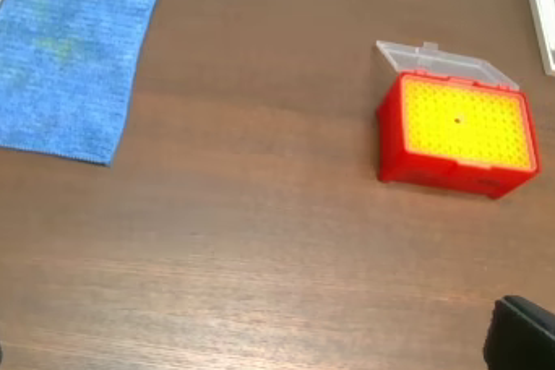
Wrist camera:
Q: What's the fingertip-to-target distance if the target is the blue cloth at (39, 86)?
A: 43.4 centimetres
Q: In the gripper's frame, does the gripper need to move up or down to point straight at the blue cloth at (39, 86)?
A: down
